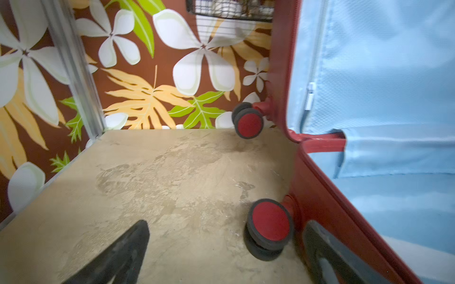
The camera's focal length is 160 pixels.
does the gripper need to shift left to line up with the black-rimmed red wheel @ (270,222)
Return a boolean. false
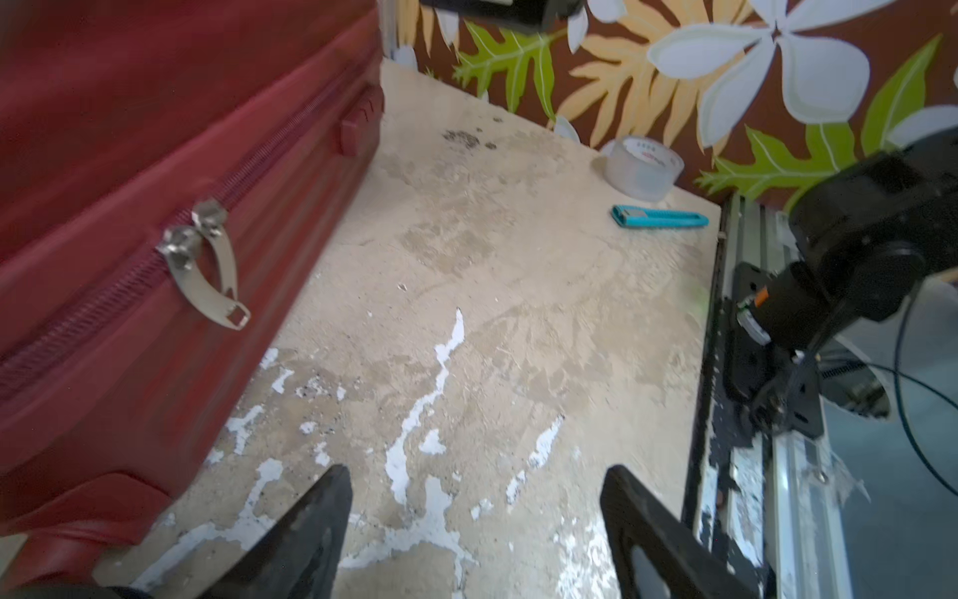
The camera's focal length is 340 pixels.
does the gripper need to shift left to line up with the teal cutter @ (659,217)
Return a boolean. false
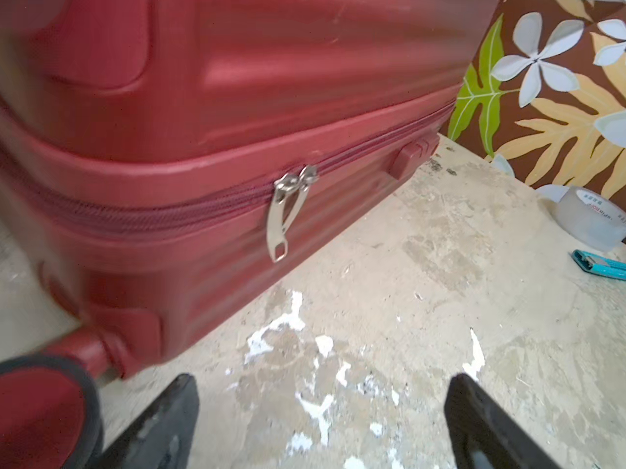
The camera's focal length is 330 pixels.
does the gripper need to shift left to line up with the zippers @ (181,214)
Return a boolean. true
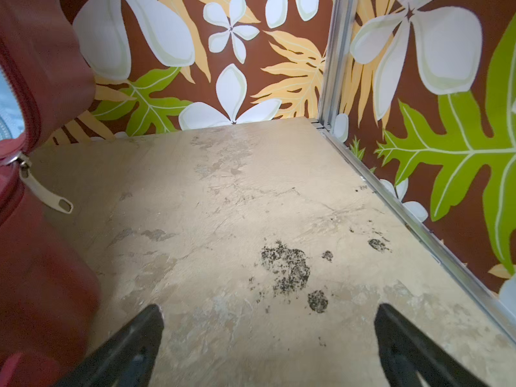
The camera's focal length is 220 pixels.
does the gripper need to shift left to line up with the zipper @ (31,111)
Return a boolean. true
